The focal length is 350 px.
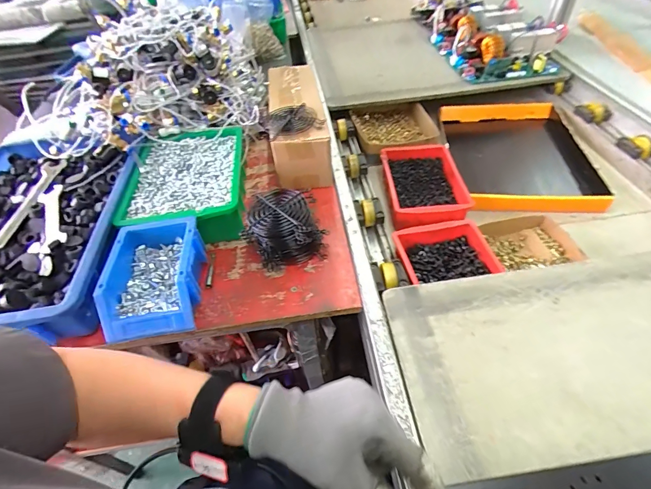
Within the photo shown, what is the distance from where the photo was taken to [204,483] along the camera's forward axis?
0.441 m

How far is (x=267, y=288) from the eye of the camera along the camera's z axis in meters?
0.481

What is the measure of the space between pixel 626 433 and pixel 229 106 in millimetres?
742

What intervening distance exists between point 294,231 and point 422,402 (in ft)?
0.833

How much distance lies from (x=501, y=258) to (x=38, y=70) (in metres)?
1.806

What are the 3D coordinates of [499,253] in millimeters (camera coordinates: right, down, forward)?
(276, 14, 551)

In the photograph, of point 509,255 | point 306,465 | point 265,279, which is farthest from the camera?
point 509,255

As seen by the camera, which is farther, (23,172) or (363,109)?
(363,109)

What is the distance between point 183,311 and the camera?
41.8 cm

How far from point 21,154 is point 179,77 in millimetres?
327

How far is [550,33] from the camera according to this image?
802 mm

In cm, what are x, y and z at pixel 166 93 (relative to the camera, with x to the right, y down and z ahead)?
(-29.1, -27.6, 63.3)

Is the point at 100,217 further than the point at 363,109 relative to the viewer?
No

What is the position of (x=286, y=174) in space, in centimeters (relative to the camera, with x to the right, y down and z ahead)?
(-6.7, -12.0, 59.4)

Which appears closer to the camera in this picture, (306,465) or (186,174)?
(306,465)

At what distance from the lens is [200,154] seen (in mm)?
616

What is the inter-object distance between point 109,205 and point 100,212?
0.065ft

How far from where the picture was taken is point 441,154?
70.8 cm

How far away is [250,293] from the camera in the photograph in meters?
0.478

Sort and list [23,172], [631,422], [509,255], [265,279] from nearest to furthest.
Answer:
1. [631,422]
2. [265,279]
3. [509,255]
4. [23,172]

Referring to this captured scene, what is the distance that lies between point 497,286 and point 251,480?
0.411m

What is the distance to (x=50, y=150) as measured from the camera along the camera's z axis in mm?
630

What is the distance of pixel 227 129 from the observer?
64.4 centimetres
